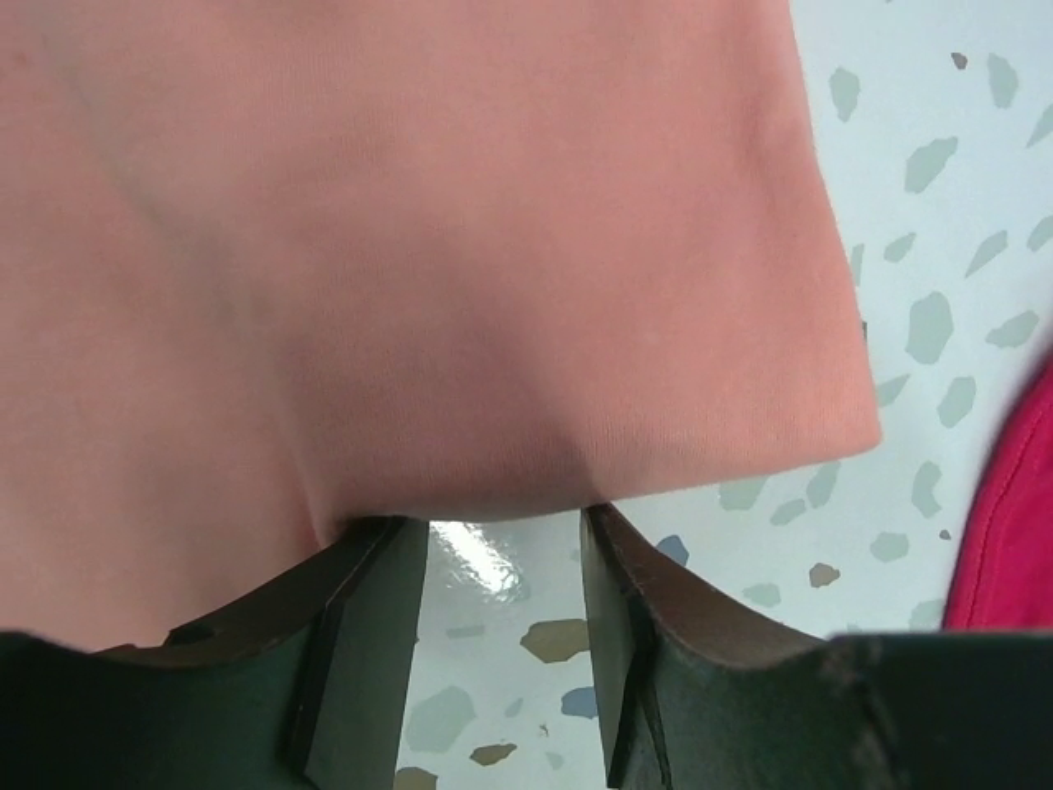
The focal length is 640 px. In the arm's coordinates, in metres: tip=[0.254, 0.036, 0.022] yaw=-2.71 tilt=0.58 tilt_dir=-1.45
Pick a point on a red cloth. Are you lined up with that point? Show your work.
Red cloth: pixel (1004, 576)
Spot straight below the gripper: (501, 506)
Error right in the picture ≈ 0.168 m
Error up in the picture ≈ -0.049 m
Picture right, in the arm's axes = (cos(yaw), sin(yaw)) = (cos(-2.71), sin(-2.71)) = (-0.908, -0.418)
Picture up, in the arm's axes = (-sin(yaw), cos(yaw)) = (0.418, -0.908)
Move = error right × picture right + error up × picture up = 0.168 × (-0.908, -0.418) + (-0.049) × (0.418, -0.908) = (-0.173, -0.026) m
Target = tip + move = (0.254, 0.036) + (-0.173, -0.026) = (0.081, 0.010) m
Distance to move = √((-0.173)² + (-0.026)²) = 0.175 m
Lined up (within 0.02 m)? 0.175 ≥ 0.02, so no
